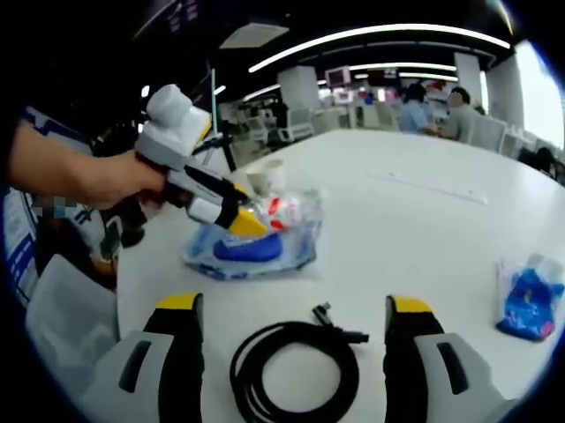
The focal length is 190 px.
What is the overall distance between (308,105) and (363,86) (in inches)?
70.17

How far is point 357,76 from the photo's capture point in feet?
13.17

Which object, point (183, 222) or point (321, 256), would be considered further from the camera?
point (183, 222)

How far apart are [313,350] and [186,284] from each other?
0.20 meters

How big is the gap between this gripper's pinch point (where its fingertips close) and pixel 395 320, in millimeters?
69

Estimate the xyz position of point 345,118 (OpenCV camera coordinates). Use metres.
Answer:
(1.073, -1.887, 3.222)

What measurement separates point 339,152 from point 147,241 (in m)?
0.62

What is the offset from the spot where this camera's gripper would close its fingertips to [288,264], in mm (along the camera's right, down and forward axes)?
(-15, 5, 90)

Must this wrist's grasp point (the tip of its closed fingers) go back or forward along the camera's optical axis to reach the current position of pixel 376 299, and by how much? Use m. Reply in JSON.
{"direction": "forward", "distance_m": 0.032}

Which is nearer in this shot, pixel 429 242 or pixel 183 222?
pixel 429 242

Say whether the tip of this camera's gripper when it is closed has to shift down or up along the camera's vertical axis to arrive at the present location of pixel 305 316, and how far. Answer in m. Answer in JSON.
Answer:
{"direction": "down", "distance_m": 0.045}

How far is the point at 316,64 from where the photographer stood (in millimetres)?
4422

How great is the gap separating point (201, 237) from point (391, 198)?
341 millimetres

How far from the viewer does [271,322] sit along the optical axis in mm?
164

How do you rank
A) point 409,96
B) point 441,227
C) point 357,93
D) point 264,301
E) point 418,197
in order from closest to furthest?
point 264,301 < point 441,227 < point 418,197 < point 409,96 < point 357,93

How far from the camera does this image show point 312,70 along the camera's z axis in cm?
453.1

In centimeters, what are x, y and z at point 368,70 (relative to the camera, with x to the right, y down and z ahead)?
(133.7, -249.5, 229.9)

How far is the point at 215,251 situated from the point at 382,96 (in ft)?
11.40

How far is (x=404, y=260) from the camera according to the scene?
0.19 meters

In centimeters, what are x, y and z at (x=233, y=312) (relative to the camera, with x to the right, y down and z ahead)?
(-6.3, 10.9, 18.0)

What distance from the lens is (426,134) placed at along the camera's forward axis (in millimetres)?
1511

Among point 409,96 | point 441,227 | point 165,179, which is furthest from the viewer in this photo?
point 409,96

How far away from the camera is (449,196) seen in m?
0.26

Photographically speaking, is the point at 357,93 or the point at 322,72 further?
the point at 322,72

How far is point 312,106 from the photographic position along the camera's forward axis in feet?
16.42

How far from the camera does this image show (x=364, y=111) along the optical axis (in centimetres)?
423.3

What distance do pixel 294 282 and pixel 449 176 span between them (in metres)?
0.43
